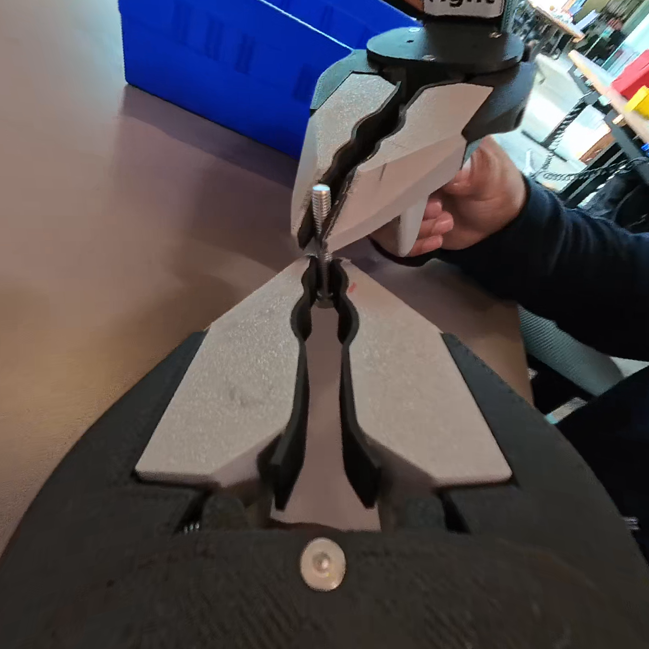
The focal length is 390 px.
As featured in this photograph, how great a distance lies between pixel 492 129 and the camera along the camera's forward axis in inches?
5.39

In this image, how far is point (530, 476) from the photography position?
0.216 ft

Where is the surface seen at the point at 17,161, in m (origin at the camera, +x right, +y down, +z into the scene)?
(-0.178, -0.096, 0.217)

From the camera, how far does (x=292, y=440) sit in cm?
7.4

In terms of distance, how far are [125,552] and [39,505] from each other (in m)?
0.017

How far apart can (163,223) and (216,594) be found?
0.228 meters

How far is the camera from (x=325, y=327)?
0.244 meters

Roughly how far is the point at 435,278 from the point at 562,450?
0.265 m

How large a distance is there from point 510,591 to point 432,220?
7.28 inches

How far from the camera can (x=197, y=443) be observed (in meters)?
0.071

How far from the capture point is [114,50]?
1.039 ft

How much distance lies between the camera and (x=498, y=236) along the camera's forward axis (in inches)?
10.60

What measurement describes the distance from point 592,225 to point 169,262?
323mm

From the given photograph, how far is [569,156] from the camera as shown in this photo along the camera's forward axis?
12.030 feet

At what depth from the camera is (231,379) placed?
84 mm

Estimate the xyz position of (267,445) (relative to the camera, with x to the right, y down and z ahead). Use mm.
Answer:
(-10, 21, 71)

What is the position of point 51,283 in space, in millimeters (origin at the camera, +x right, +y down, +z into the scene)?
(-133, -21, 188)
